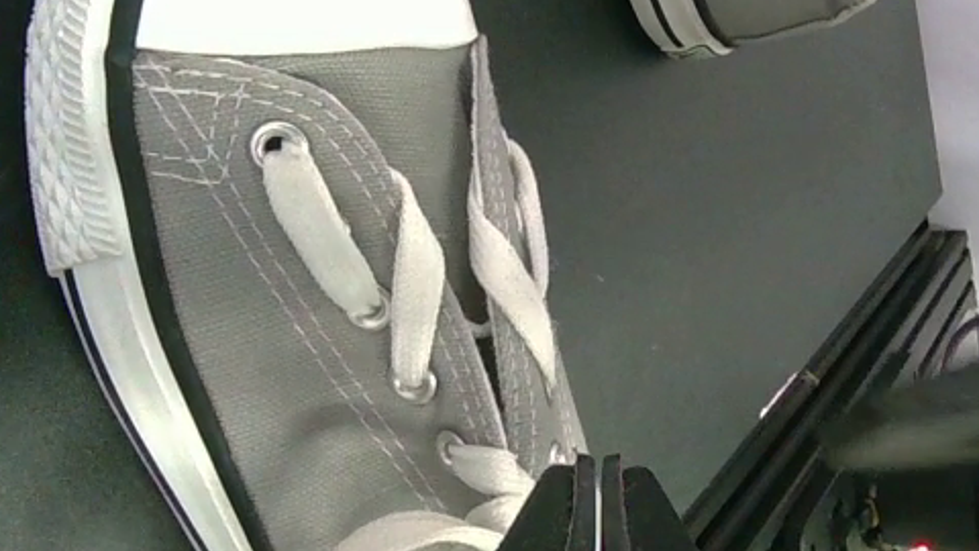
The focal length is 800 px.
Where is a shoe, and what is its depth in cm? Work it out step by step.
Pixel: (288, 198)
Opposite edges: (70, 308), (519, 148)
Apparent size = sqrt((519 - 70)^2 + (308 - 148)^2) = 477 px
Real size ≈ 8.4 cm
Distance from the camera = focal length * real size / apparent size = 800 * 8.4 / 477 = 14.1 cm
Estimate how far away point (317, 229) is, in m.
0.135
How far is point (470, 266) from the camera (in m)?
0.151
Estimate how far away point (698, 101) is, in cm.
32.7
